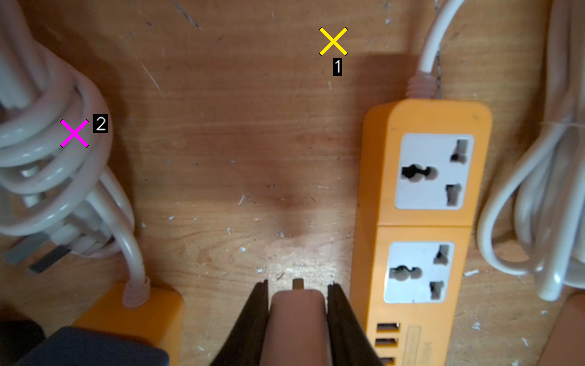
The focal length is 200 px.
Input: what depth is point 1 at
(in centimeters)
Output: 11.2
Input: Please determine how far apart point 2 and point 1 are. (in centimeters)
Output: 12.9
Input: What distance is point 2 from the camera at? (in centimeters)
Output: 8.7
